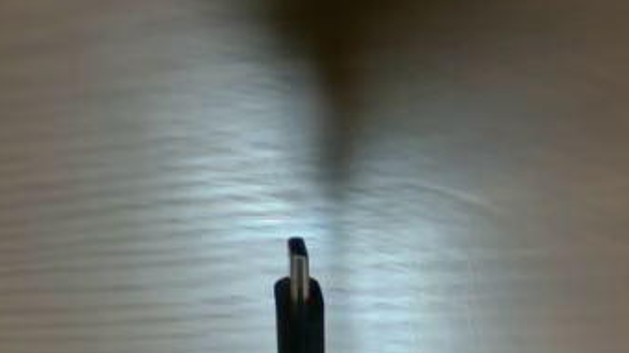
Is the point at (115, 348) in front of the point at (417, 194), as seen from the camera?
no
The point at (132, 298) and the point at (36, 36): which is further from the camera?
point at (132, 298)
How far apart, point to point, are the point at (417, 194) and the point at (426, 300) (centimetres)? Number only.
2.7
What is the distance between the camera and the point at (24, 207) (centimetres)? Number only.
12.8
